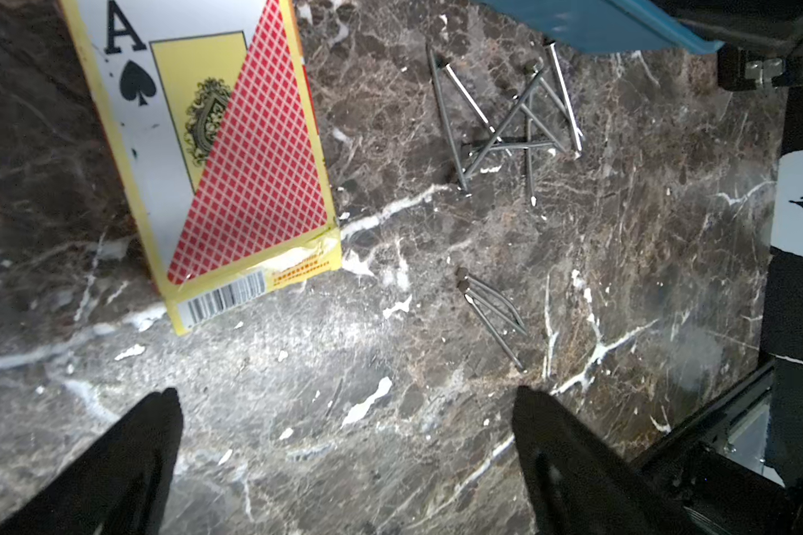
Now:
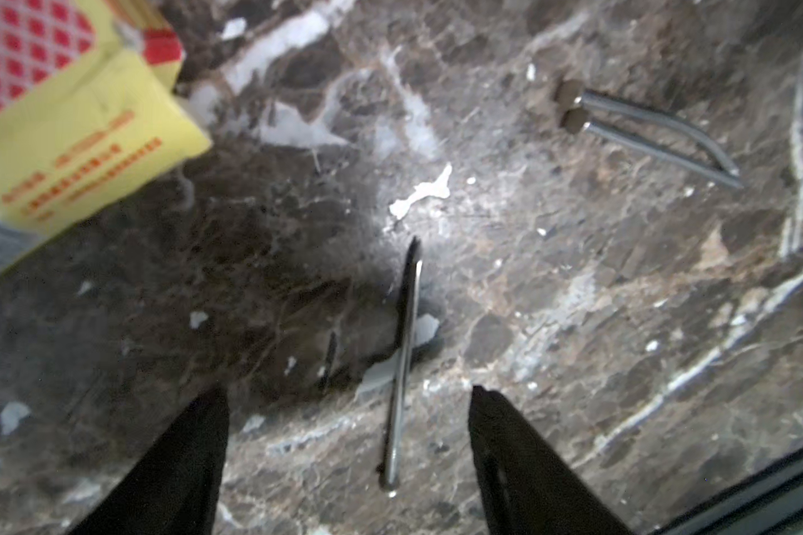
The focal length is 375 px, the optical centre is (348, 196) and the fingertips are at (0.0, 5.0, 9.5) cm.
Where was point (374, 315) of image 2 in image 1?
[363, 372]
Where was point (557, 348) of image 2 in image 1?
[443, 413]
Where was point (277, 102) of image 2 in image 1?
[351, 250]
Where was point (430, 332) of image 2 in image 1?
[386, 389]
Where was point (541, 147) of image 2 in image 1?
[448, 295]
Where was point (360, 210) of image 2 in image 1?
[371, 310]
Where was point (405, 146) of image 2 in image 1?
[395, 282]
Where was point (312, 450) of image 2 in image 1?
[309, 462]
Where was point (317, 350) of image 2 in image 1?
[331, 388]
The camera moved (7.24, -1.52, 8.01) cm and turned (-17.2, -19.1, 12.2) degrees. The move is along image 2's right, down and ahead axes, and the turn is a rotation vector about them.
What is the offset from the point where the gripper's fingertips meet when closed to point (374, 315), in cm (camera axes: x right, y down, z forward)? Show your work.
Same point in image 1: (363, 372)
Lens distortion: small
Without the rotation = (363, 372) rotated by (17.2, 19.1, -12.2) degrees = (514, 237)
Shift in x = 514 - 374 = 140 px
Pixels from centre = 514 - 348 = 166 px
Depth = (focal length · move right - pixels from centre · move ahead) / shift = (375 · 7.24 - 166 · 8.01) / 140 = (2715 - 1329.66) / 140 = 1385.34 / 140 = 9.9 cm
Right of the camera ≈ 0.7 cm
Down from the camera ≈ 3.0 cm
Offset = (right, down, depth) - fingertips = (0.7, 3.0, 9.9) - (0.0, 5.0, 9.5) = (0.7, -2.0, 0.4) cm
Would the fingertips close on that exact spot? maybe
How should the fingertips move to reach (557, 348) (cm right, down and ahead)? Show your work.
Same point in image 1: (443, 413)
Lens distortion: small, but non-square pixels can throw off triangulation
Depth ≈ 12.1 cm
Right of the camera ≈ 6.8 cm
Down from the camera ≈ 4.6 cm
Offset = (right, down, depth) - fingertips = (6.8, 4.6, 12.1) - (0.0, 5.0, 9.5) = (6.8, -0.4, 2.6) cm
Would the fingertips close on that exact spot? no
